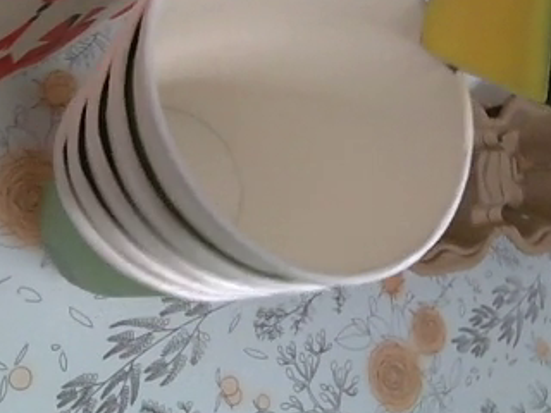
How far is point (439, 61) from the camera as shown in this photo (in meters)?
0.173

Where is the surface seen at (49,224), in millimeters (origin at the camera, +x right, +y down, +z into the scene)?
(-97, 8, 286)

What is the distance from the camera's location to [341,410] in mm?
367

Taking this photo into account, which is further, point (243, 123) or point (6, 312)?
point (6, 312)

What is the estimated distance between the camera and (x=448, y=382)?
16.36 inches

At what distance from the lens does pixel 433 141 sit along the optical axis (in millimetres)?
174

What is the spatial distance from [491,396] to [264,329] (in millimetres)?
168

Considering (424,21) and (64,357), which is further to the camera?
(64,357)

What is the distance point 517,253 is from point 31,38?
37.2 cm

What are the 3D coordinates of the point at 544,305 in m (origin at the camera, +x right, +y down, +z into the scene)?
(0.188, 0.068, 0.489)

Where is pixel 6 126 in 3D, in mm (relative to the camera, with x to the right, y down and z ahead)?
(-125, -37, 302)

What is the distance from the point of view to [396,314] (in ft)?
1.338

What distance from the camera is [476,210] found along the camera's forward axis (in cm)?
42.0

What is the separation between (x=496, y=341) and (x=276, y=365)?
0.173m

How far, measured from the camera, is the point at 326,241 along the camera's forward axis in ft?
0.596

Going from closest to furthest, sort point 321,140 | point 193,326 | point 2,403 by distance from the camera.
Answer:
point 321,140, point 2,403, point 193,326

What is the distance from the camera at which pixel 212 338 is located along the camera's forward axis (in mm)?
335

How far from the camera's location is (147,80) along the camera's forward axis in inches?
5.08

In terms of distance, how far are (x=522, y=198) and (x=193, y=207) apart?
0.397 metres

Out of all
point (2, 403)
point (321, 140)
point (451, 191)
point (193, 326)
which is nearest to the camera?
point (451, 191)

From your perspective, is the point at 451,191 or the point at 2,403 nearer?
the point at 451,191

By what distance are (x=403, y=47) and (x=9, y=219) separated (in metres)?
0.196

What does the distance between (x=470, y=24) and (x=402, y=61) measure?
1.01 inches
